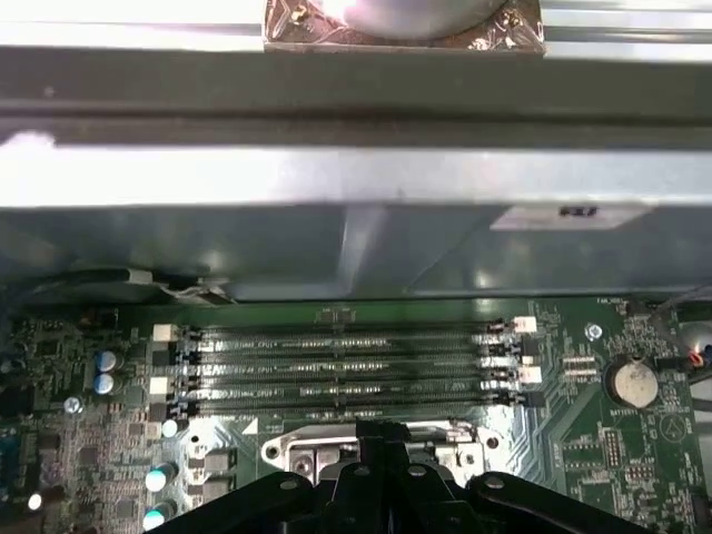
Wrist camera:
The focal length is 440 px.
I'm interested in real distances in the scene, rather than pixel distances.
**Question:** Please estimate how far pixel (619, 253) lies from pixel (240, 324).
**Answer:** 146 mm or so.

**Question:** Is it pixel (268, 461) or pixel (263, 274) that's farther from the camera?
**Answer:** That's pixel (268, 461).

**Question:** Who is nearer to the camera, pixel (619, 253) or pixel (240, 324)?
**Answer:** Pixel (619, 253) is closest.

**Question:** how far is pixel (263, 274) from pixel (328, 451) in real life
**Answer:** 80 mm or so.

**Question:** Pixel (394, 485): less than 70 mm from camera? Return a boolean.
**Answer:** False

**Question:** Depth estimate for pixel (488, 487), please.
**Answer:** The depth is 108 mm.

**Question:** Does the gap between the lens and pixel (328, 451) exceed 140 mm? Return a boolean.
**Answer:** True

